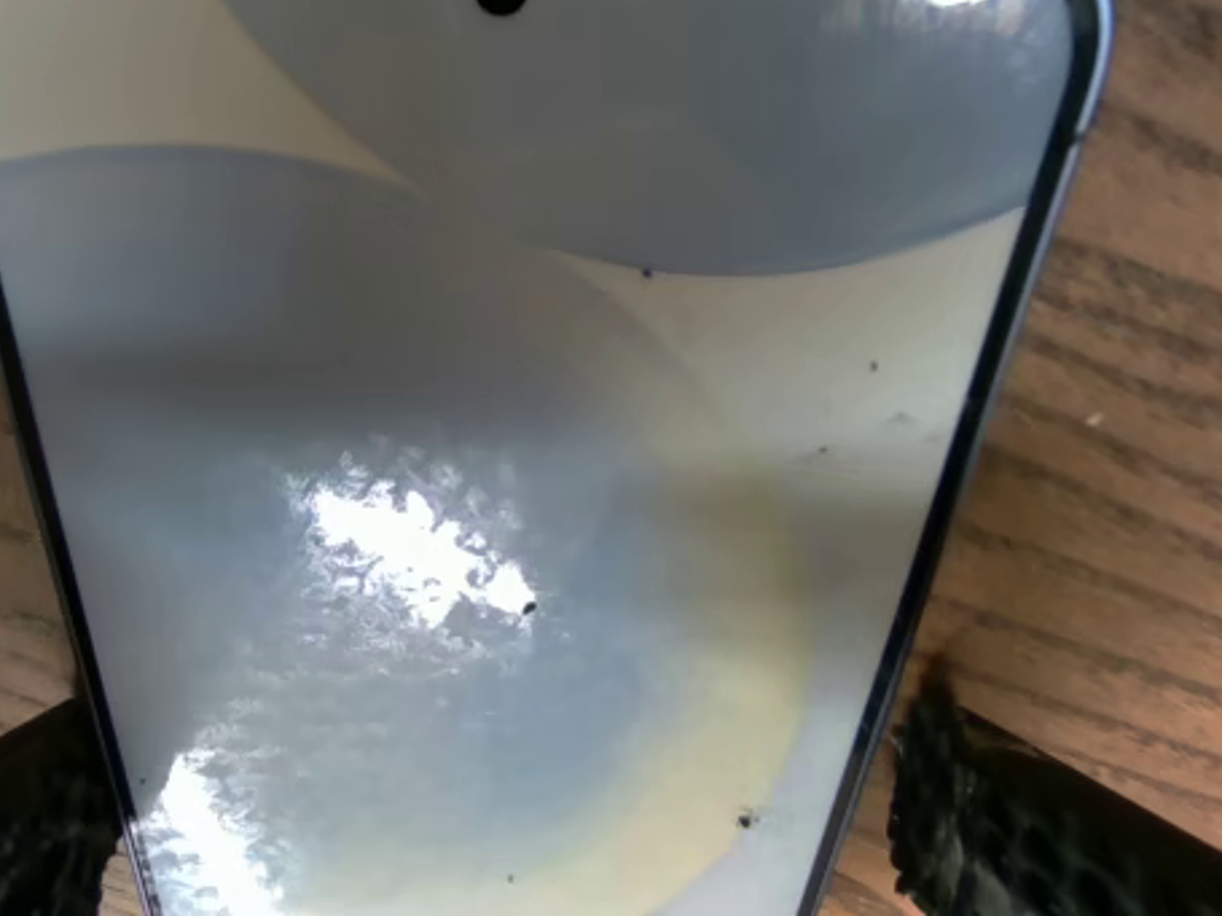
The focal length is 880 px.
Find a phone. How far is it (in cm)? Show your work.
Location: (517, 433)
Edges: (20, 432), (978, 432)
Apparent size = 978 - 20 = 958 px
True size ≈ 8.4 cm
Depth = focal length × true size / apparent size = 880 × 8.4 / 958 = 7.7 cm
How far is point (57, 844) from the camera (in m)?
0.083
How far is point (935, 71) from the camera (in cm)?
6.2
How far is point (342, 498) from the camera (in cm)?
7.8
